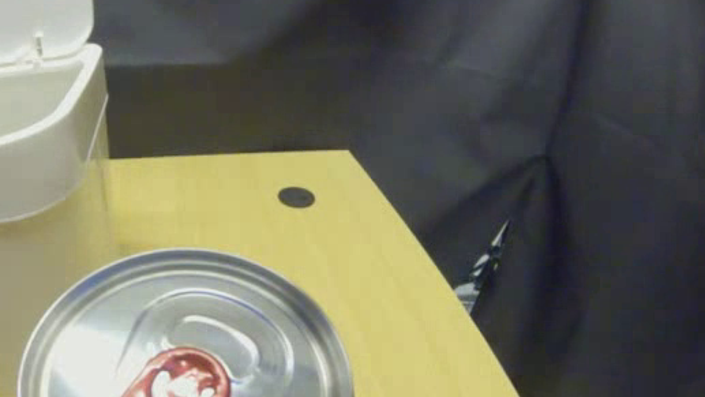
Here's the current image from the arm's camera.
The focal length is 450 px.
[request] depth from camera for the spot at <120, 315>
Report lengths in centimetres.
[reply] About 8.6 cm.
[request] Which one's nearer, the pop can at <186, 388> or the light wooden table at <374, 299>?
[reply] The pop can.
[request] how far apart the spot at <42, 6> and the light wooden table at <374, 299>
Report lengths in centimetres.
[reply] About 46.6 cm.
